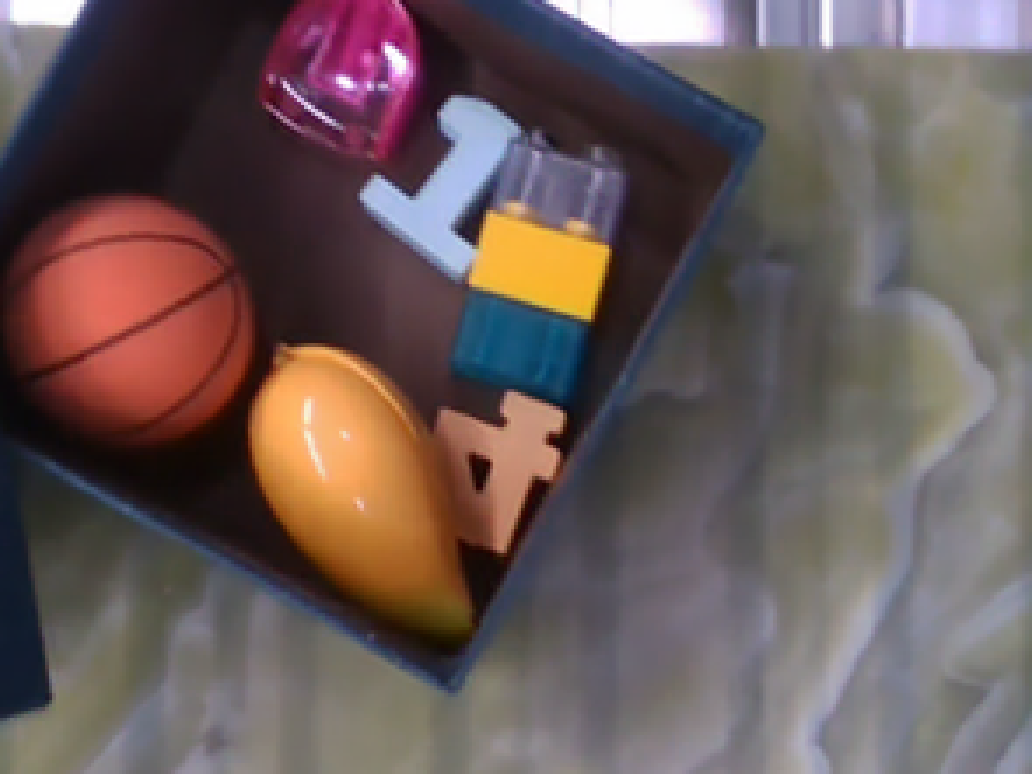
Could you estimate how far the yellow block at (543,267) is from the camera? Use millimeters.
Close to 394 mm.
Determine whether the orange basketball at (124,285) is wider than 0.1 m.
no
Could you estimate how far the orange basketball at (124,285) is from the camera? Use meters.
Roughly 0.361 m.
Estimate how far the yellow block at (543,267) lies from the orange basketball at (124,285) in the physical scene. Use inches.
roughly 4.0 in
